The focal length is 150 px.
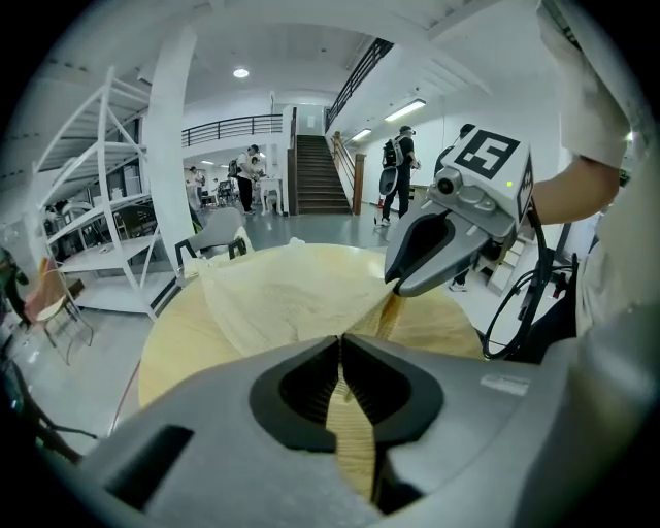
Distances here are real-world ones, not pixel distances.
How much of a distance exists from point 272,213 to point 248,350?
11.030 feet

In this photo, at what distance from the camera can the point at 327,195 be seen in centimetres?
350.2

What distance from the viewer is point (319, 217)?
3000mm

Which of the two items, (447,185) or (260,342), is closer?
(447,185)

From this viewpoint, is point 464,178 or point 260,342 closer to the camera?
point 464,178

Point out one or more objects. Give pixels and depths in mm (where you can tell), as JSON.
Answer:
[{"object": "staircase", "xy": [316, 176]}, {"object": "pants", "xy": [284, 299], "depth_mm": 276}, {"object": "white pillar", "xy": [171, 155]}]

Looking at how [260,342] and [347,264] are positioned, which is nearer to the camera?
[260,342]

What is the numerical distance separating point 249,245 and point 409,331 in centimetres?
100.9

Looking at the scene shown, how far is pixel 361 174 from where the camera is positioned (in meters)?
2.888

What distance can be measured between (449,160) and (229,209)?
1.248 meters

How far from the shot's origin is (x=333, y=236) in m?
2.194

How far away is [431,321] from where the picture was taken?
0.794 feet

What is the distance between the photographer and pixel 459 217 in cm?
13.2

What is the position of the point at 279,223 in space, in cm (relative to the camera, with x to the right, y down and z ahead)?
(-93.5, -70.6, 262.7)

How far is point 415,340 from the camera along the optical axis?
213 mm

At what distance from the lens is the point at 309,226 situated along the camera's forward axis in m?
2.519

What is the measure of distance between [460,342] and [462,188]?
236 millimetres

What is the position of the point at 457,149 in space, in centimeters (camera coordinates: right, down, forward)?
(14.2, -13.1, 12.6)
